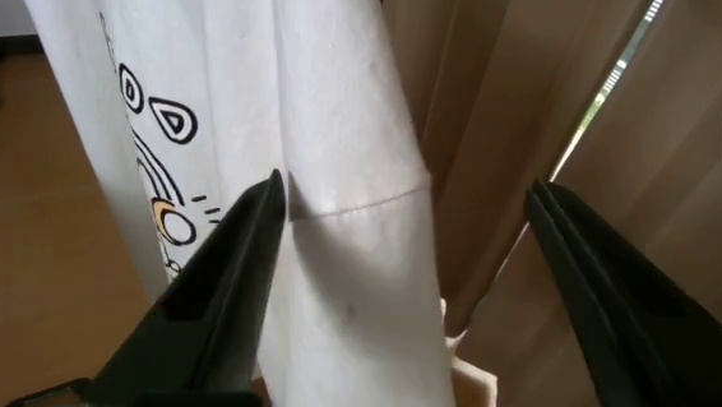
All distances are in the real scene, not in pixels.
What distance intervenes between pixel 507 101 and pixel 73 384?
113.6cm

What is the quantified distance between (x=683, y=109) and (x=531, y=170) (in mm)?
307

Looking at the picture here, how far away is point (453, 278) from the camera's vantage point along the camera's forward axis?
125.3 centimetres

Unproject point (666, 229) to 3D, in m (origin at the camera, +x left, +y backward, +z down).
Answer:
(-0.453, -0.587, 0.038)

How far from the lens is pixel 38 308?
1255 millimetres

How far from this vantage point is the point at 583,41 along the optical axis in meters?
0.66

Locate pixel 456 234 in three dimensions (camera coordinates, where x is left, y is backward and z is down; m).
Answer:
(-0.274, -1.173, 0.087)

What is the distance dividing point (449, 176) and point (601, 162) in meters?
0.45

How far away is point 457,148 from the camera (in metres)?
1.08

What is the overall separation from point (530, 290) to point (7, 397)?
1.34 metres

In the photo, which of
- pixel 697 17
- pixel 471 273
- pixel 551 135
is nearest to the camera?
pixel 697 17

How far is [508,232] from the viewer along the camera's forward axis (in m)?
0.95

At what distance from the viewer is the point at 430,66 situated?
3.560ft

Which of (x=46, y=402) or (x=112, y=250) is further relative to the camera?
(x=112, y=250)

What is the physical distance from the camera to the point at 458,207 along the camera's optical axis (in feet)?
3.67

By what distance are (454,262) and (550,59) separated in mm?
663

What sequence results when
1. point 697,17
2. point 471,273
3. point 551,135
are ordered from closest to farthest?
point 697,17 → point 551,135 → point 471,273

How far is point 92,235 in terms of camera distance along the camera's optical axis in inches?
57.37

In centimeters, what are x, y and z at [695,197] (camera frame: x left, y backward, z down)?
(-45.9, -54.0, -0.9)

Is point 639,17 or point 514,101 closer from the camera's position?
point 639,17

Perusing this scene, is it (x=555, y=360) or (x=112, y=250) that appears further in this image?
(x=112, y=250)

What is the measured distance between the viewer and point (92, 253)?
1405 mm

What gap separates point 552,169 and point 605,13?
276 millimetres
